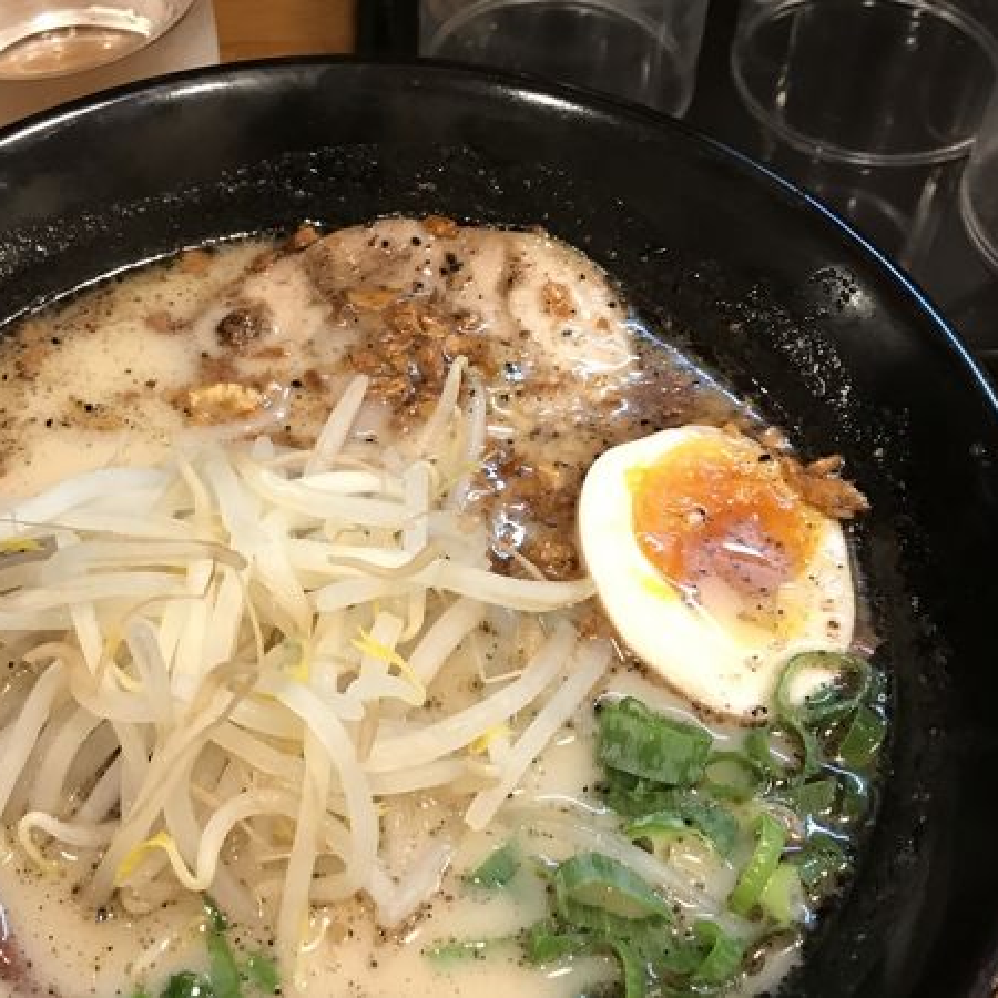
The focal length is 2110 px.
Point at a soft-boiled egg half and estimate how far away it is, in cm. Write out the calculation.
Location: (713, 564)
Endpoints: (615, 449), (790, 657)
Apparent size = √((790 − 615)² + (657 − 449)²) = 272 px
Actual size ≈ 4.4 cm
Depth = focal length × actual size / apparent size = 2110 × 4.4 / 272 = 34.1 cm
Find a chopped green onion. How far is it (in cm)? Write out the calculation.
Location: (608, 888)
Endpoints: (555, 868), (673, 914)
Apparent size = √((673 − 555)² + (914 − 868)²) = 127 px
Actual size ≈ 1.9 cm
Depth = focal length × actual size / apparent size = 2110 × 1.9 / 127 = 31.6 cm
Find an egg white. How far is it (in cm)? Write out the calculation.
Location: (688, 626)
Endpoints: (579, 497), (841, 650)
Apparent size = √((841 − 579)² + (650 − 497)²) = 303 px
Actual size ≈ 4.8 cm
Depth = focal length × actual size / apparent size = 2110 × 4.8 / 303 = 33.4 cm
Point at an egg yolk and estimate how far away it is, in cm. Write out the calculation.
Location: (721, 522)
Endpoints: (633, 471), (801, 568)
Apparent size = √((801 − 633)² + (568 − 471)²) = 194 px
Actual size ≈ 3.2 cm
Depth = focal length × actual size / apparent size = 2110 × 3.2 / 194 = 34.8 cm
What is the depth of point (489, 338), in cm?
37.4
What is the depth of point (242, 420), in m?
0.364
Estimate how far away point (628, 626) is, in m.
0.334
